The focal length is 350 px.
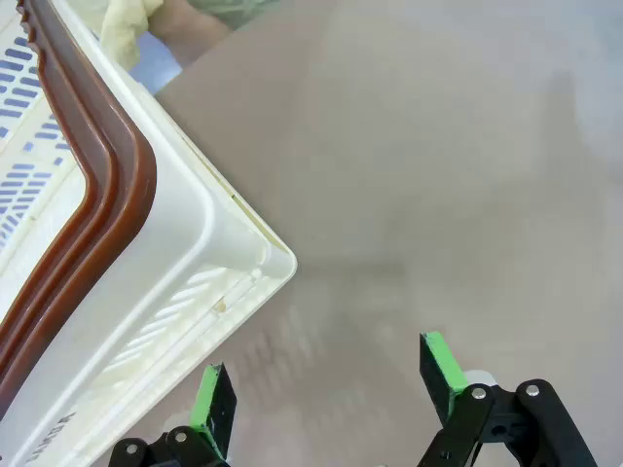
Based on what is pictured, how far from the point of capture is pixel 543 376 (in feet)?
0.747

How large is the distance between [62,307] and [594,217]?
0.355 m

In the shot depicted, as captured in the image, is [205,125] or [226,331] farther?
[205,125]

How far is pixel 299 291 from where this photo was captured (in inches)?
10.47

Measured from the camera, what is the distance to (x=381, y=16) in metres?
0.298

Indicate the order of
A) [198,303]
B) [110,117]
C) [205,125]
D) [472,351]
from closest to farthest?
[110,117], [198,303], [472,351], [205,125]

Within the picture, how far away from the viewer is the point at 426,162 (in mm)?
268

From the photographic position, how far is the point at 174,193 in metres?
0.083

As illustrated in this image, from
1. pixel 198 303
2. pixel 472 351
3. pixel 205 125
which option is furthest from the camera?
pixel 205 125

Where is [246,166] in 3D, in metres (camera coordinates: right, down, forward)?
(-0.055, -0.061, 0.288)

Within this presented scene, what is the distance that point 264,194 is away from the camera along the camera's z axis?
0.282 meters

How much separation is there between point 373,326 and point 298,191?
0.120m

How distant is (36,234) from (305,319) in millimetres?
311

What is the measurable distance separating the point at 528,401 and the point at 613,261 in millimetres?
255

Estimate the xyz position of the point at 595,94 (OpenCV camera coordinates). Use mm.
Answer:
(291, -149, 255)

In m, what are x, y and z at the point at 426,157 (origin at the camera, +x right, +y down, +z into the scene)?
(0.092, -0.067, 0.269)

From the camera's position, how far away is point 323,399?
25.0 cm

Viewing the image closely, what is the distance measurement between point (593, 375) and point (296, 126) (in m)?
0.340

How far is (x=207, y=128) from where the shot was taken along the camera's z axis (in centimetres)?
30.1

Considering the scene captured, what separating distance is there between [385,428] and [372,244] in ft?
0.469

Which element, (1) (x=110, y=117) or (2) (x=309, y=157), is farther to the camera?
(2) (x=309, y=157)

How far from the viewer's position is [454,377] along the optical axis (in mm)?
102

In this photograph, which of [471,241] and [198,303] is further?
[471,241]
